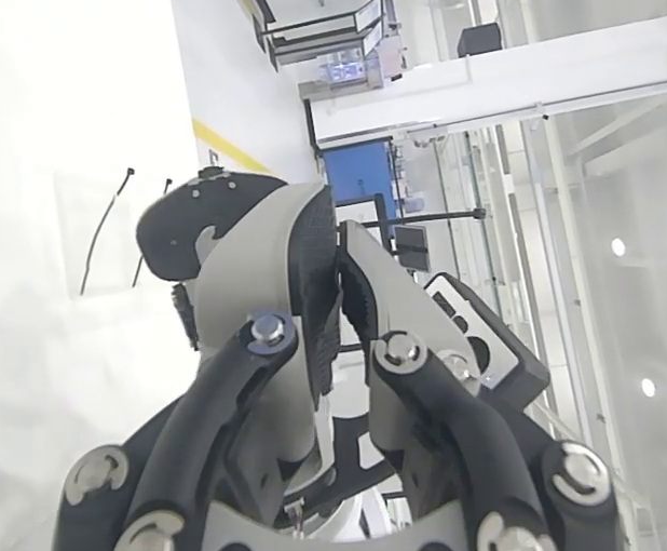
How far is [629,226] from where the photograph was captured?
4.450 metres

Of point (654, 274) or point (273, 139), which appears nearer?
point (273, 139)

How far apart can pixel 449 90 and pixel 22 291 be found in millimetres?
4521

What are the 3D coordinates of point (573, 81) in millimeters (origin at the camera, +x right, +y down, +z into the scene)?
(1896, -1530, 3652)

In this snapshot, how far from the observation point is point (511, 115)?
13.934 ft

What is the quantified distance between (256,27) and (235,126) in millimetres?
1209

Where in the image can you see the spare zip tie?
[98,229]

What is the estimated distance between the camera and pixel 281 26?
141.81 inches

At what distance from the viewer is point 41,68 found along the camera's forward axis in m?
0.340

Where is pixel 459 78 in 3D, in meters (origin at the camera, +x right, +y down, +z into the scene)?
(1.156, -1.803, 4.239)

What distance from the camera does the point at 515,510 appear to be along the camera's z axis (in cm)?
6.9

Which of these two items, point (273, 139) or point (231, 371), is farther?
point (273, 139)

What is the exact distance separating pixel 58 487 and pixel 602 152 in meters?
5.350

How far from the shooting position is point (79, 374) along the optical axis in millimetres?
346

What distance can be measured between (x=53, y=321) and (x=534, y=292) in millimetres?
5643

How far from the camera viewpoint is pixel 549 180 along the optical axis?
17.026ft

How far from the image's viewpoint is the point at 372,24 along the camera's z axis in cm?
361.0
